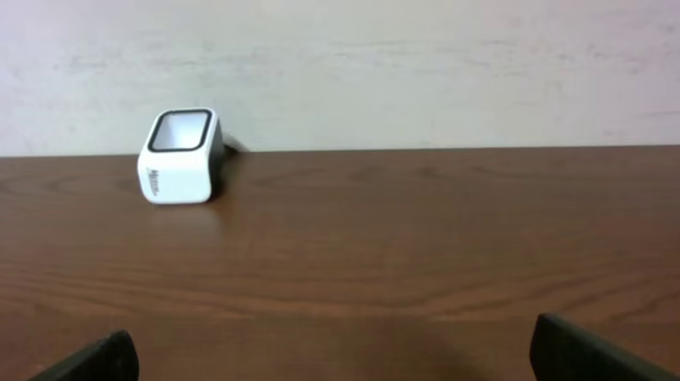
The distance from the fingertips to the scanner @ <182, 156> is 42.4 centimetres.
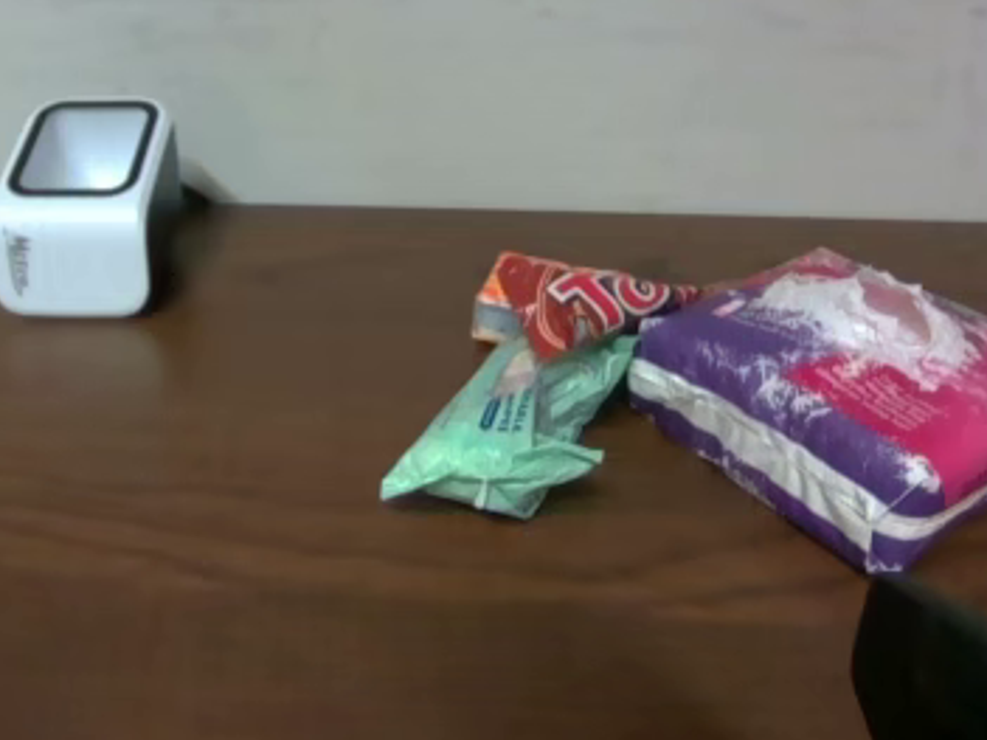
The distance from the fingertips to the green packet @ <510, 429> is 25.6 centimetres.
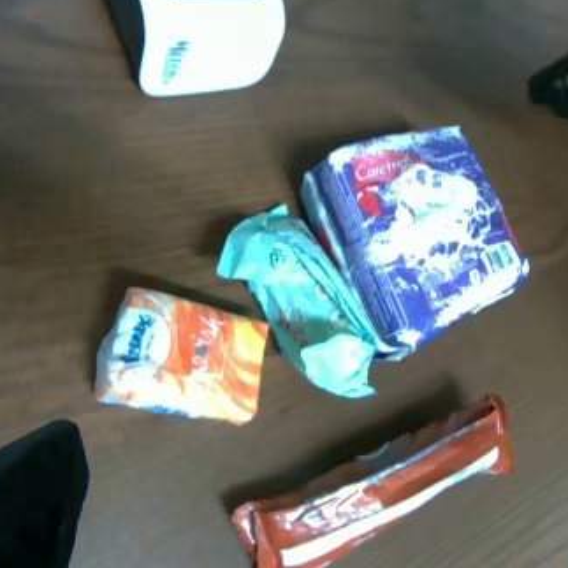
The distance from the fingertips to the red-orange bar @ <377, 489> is 21.6 centimetres.
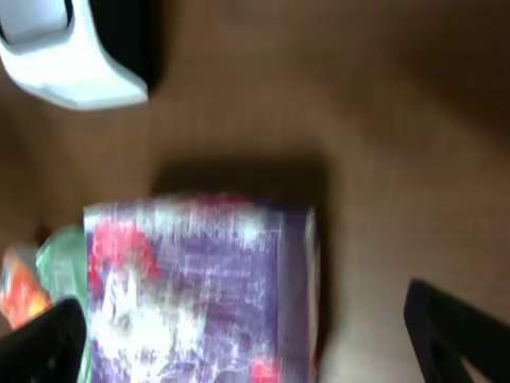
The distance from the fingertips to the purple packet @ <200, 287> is 6.5 centimetres.
